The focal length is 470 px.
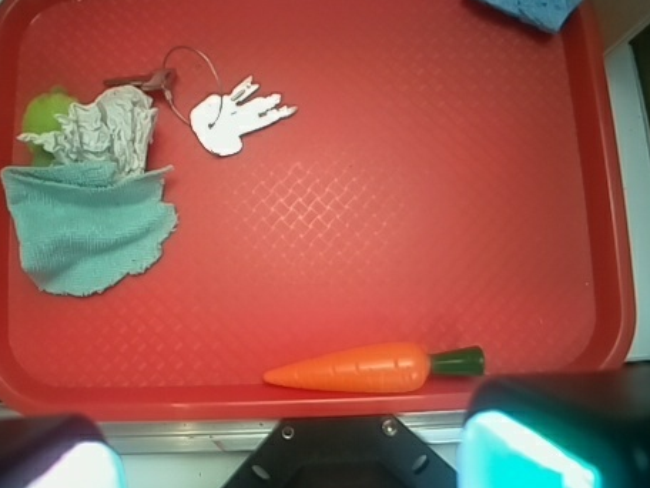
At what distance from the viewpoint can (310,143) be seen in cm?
30.5

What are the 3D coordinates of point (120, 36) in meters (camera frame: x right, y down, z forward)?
(-0.135, -0.138, 0.307)

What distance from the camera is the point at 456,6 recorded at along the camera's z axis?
0.330 metres

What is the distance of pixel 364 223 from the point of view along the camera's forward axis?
30.0 centimetres

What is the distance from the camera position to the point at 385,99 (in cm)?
31.4

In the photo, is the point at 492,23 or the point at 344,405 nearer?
the point at 344,405

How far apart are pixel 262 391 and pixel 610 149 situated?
267 millimetres

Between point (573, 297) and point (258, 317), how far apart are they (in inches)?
7.88

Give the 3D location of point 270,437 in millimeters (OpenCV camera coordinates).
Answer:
(-30, 108, 255)

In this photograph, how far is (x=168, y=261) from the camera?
0.938ft

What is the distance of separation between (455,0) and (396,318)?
0.723ft

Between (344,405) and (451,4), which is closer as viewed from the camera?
(344,405)

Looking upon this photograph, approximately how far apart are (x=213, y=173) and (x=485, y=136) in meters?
0.177

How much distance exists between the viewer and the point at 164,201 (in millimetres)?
291

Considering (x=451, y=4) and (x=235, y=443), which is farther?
(x=451, y=4)

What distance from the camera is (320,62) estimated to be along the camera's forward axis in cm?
31.5

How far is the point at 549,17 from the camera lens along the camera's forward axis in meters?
0.312

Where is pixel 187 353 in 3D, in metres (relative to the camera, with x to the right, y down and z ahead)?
(-0.084, 0.066, 0.278)

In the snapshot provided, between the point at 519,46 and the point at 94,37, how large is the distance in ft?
0.937

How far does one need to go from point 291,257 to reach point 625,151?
0.786ft

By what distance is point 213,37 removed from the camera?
312 mm
